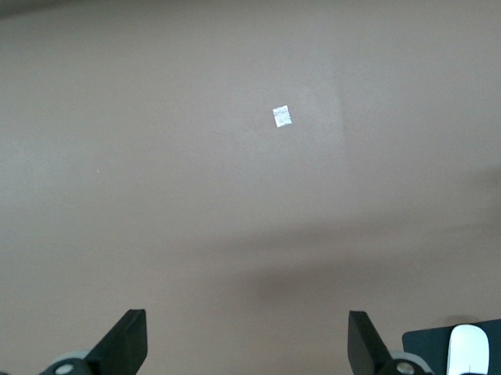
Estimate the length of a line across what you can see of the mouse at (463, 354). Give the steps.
Real size: about 6.0 cm
Edges: (448, 354), (489, 356)
Apparent size = sqrt((489 - 448)^2 + (356 - 354)^2) = 41 px
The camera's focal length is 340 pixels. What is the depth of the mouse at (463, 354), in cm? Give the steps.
Distance = focal length * real size / apparent size = 340 * 6.0 / 41 = 49.8 cm
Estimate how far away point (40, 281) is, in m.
0.604
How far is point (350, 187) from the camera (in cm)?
54.0
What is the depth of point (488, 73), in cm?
50.5
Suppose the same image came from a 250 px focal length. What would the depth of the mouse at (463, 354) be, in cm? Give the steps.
Distance = focal length * real size / apparent size = 250 * 6.0 / 41 = 36.6 cm
